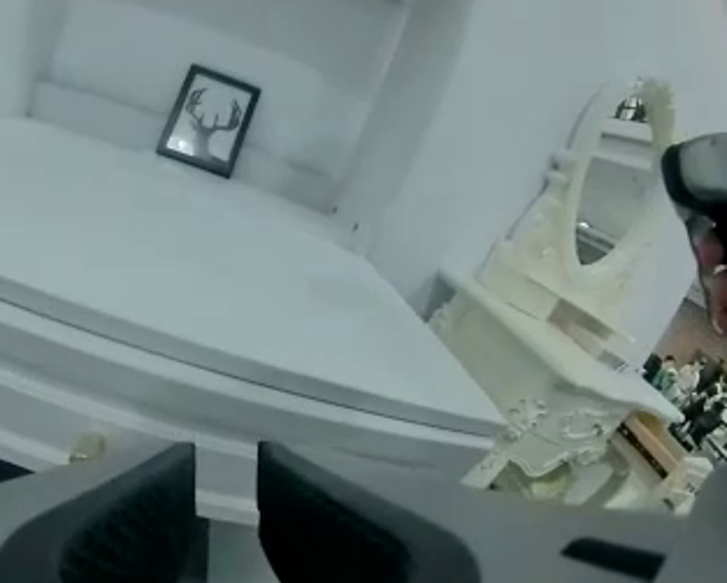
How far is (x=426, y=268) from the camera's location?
3.263 feet

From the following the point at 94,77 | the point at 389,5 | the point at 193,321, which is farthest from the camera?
the point at 389,5

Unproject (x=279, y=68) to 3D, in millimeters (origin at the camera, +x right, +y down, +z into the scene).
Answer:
(-145, -465, 644)

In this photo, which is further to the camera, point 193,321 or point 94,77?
point 94,77

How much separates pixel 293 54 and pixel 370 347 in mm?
650

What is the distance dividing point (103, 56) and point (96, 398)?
721 mm

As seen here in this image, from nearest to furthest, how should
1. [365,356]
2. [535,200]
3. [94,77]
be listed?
[365,356], [94,77], [535,200]

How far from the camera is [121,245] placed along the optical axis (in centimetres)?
22.7

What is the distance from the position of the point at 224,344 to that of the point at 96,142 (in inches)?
23.02

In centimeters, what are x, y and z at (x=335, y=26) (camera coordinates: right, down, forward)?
(-2.0, -55.6, 64.9)

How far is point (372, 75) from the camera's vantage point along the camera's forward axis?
0.725 m

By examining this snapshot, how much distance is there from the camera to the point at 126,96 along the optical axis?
1.759 feet

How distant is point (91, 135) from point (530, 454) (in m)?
1.124

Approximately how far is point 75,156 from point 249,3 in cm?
48.5

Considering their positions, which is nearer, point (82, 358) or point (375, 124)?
point (82, 358)

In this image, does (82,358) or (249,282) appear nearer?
(82,358)

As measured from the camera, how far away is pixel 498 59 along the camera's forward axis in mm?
815

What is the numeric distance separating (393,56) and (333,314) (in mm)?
664

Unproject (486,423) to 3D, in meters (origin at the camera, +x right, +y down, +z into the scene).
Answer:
(0.106, 0.108, 0.300)

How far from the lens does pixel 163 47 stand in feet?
1.741

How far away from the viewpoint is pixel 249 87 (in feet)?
2.070

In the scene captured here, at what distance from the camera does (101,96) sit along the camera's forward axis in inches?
20.05

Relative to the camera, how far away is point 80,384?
154mm
